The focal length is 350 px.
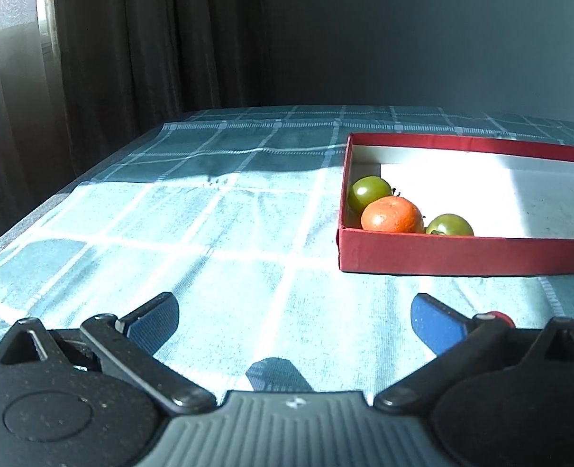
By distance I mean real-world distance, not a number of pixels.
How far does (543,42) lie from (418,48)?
1.441ft

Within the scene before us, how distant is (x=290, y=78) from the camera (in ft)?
4.111

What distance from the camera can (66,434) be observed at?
45 mm

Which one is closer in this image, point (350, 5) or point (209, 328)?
point (209, 328)

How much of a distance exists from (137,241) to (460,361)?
0.262 meters

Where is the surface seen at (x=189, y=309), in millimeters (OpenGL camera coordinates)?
(-60, -47, -209)

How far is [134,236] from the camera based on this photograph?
28.3 centimetres

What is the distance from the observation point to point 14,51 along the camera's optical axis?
0.511 m

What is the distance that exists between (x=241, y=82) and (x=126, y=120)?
0.498 meters

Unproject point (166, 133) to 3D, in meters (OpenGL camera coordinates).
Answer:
(-0.201, 0.163, -0.546)

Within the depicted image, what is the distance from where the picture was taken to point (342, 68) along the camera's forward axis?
1.151 meters

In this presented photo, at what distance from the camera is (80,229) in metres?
0.299

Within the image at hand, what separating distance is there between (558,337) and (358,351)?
0.109m

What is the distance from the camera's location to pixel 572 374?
0.177ft

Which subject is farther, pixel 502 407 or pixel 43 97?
pixel 43 97

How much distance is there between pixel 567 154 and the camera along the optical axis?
0.313 metres

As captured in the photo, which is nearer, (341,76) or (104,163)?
(104,163)

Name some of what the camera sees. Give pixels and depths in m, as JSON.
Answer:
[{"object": "orange", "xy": [393, 215], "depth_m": 0.221}, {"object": "red tray", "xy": [494, 251], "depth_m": 0.195}]
